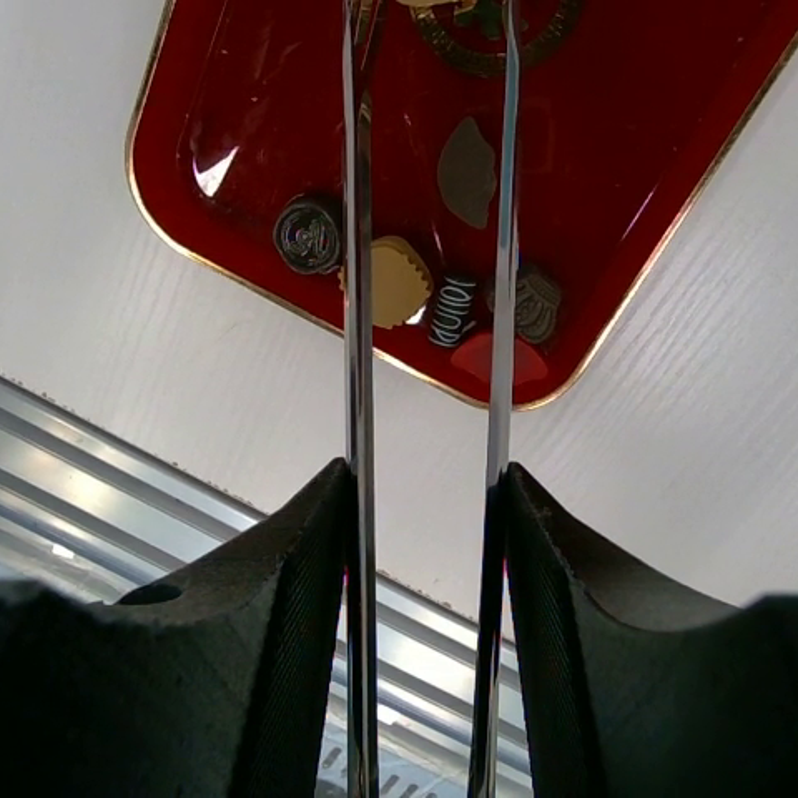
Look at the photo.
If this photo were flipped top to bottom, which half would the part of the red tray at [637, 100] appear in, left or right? Right.
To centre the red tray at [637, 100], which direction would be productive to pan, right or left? Right.
